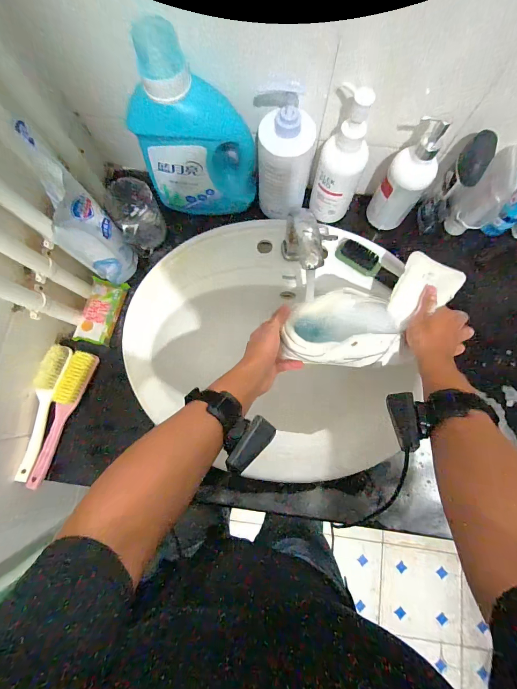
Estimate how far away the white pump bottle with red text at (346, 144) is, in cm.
47.3
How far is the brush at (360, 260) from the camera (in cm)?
55.3
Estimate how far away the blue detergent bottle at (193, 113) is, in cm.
46.7
